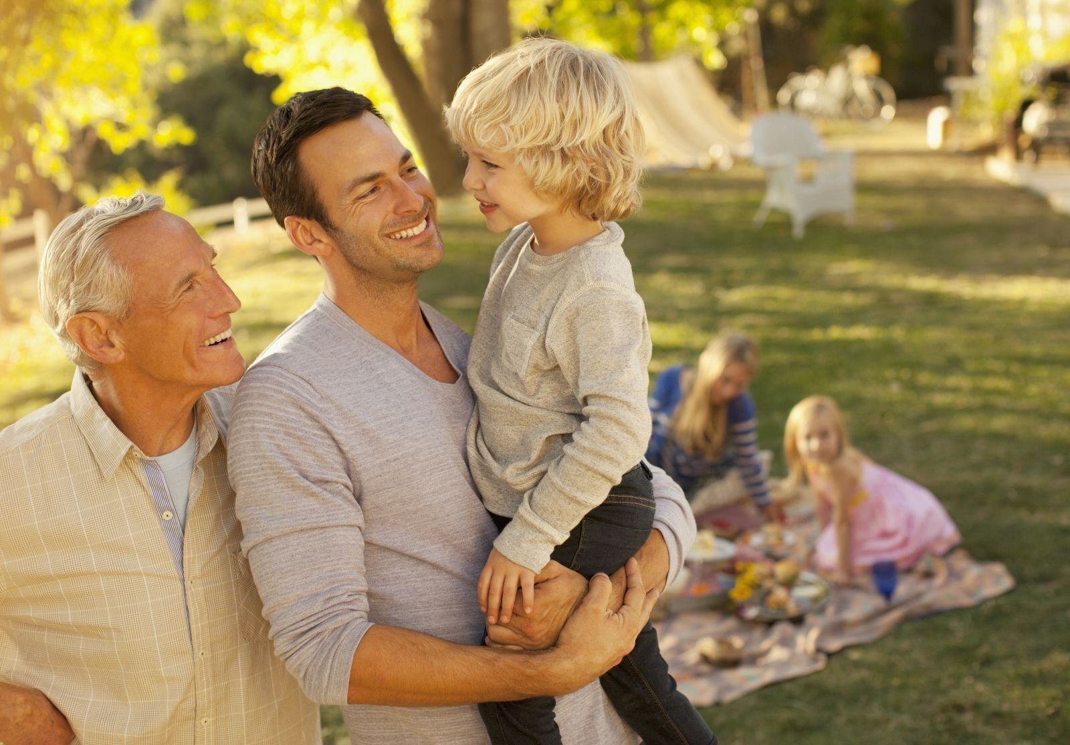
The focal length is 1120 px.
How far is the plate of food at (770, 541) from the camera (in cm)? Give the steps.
Opposite edges: (748, 541), (798, 541)
Actual size ~ 24.0 cm
Size in pixels = 798 - 748 = 50 px
Distance = focal length * actual size / size in pixels = 1120 * 24.0 / 50 = 537.6 cm
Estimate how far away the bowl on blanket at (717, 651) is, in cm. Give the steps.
Opposite edges: (697, 651), (743, 652)
Actual size ~ 18.6 cm
Size in pixels = sqrt((743 - 697)**2 + (652 - 651)**2) = 46 px
Distance = focal length * actual size / size in pixels = 1120 * 18.6 / 46 = 452.9 cm
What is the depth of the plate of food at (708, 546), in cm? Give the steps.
Opposite edges: (688, 551), (737, 551)
Actual size ~ 22.3 cm
Size in pixels = 737 - 688 = 49 px
Distance = focal length * actual size / size in pixels = 1120 * 22.3 / 49 = 509.7 cm
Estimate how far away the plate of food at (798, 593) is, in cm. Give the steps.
Opposite edges: (746, 616), (826, 581)
Actual size ~ 37.1 cm
Size in pixels = sqrt((826 - 746)**2 + (616 - 581)**2) = 87 px
Distance = focal length * actual size / size in pixels = 1120 * 37.1 / 87 = 477.6 cm
